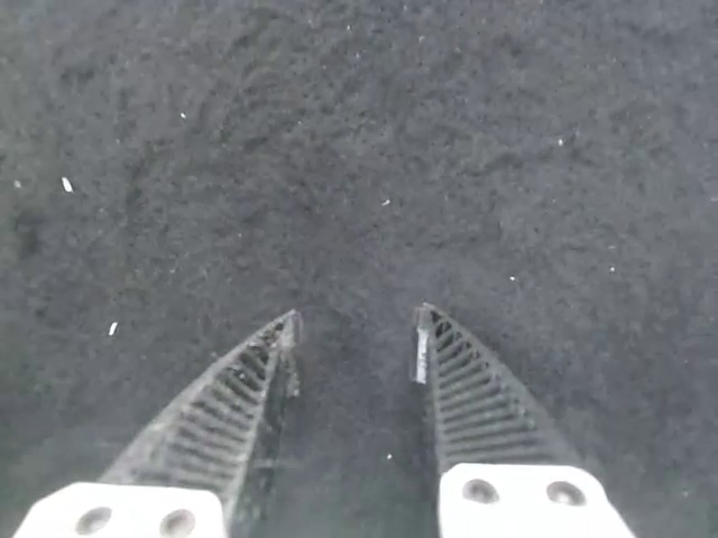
What distance is the spot at pixel 572,56 from the camera at?
A. 42 mm
B. 63 mm
C. 140 mm
D. 94 mm
C
what depth is the spot at pixel 411,285 at
A. 134 mm
B. 84 mm
A
The spot at pixel 527,28 is less than 200 mm from camera, true?
A. No
B. Yes
B
Estimate the distance that separates the spot at pixel 248,179 and the spot at pixel 653,18.
A. 246 mm
B. 121 mm
C. 59 mm
D. 29 mm
B
